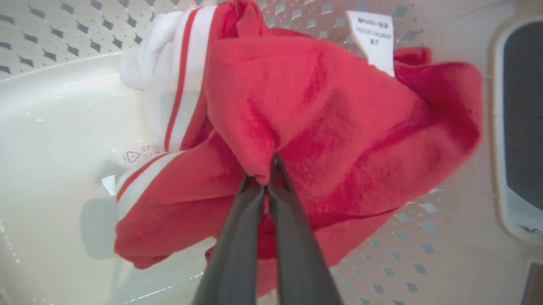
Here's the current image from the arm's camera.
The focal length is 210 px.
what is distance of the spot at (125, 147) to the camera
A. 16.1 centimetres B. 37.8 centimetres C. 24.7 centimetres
A. 16.1 centimetres
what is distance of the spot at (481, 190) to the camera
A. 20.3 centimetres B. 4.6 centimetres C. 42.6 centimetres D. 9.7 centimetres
D. 9.7 centimetres
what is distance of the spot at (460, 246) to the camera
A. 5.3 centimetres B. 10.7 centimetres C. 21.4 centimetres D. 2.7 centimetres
B. 10.7 centimetres
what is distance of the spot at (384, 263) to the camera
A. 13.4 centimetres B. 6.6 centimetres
A. 13.4 centimetres
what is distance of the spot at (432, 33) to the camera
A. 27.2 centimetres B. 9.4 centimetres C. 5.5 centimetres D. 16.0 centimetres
B. 9.4 centimetres
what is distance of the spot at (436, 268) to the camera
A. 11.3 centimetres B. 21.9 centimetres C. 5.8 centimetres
A. 11.3 centimetres
